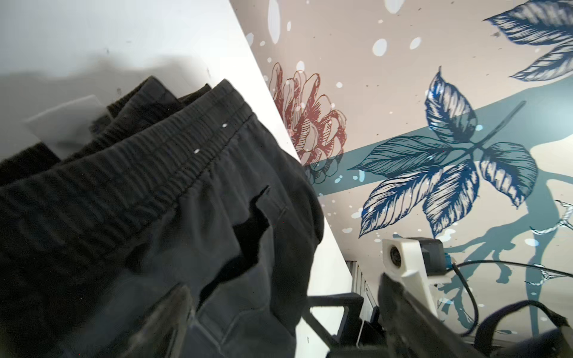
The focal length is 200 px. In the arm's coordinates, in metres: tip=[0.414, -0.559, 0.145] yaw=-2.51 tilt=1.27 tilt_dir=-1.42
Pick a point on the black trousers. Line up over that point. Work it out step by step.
Black trousers: at (183, 202)
Going straight down, the gripper lands at: (200, 292)
Offset right in the picture ≈ -0.027 m
Offset up in the picture ≈ 0.047 m
Picture right, in the arm's axes = (cos(yaw), sin(yaw)) = (cos(-2.51), sin(-2.51)) = (-0.807, -0.590)
Picture up, in the arm's axes = (-sin(yaw), cos(yaw)) = (0.590, -0.807)
Move = offset right × picture right + offset up × picture up = -0.027 × (-0.807, -0.590) + 0.047 × (0.590, -0.807) = (0.050, -0.022) m
Target = tip + move = (0.414, -0.559) + (0.050, -0.022) = (0.464, -0.581) m
Distance to move = √(0.050² + (-0.022)²) = 0.055 m
Lined up before moving (within 0.02 m)? 0.055 ≥ 0.02, so no
